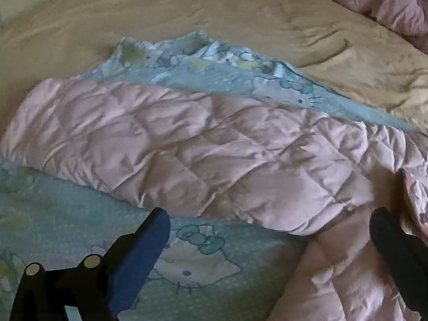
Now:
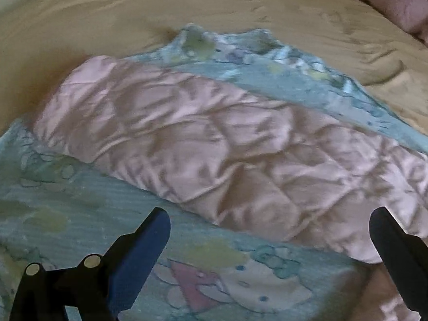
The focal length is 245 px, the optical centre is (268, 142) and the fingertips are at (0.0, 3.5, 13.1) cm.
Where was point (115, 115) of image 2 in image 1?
[60, 126]
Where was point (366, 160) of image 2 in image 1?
[286, 134]
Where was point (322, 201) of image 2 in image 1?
[229, 175]
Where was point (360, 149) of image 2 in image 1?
[279, 125]
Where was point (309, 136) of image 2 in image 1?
[224, 119]
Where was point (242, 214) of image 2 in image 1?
[157, 194]
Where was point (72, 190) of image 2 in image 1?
[31, 195]
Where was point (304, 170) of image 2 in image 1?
[214, 150]
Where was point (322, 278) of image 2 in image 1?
[249, 253]
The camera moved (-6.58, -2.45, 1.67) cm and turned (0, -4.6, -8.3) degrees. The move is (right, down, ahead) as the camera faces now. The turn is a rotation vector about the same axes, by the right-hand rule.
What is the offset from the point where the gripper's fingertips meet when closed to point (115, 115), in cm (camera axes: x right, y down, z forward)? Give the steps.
Match in image 1: (60, 126)
Lens distortion: too large to triangulate
Estimated depth ≈ 20.0 cm
Right of the camera ≈ -14.5 cm
Down from the camera ≈ -2.6 cm
Offset = (right, down, depth) - fingertips = (-14.5, -2.6, 20.0) - (0.0, 3.5, 13.1) = (-14.5, -6.1, 6.9) cm
Between the fingers? no
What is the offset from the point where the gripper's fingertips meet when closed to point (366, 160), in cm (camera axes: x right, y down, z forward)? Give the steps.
Match in image 1: (286, 134)
Lens distortion: too large to triangulate
Estimated depth ≈ 25.8 cm
Right of the camera ≈ 11.1 cm
Down from the camera ≈ 1.9 cm
Offset = (right, down, depth) - fingertips = (11.1, 1.9, 25.8) - (0.0, 3.5, 13.1) = (11.1, -1.6, 12.7) cm
Between the fingers? no
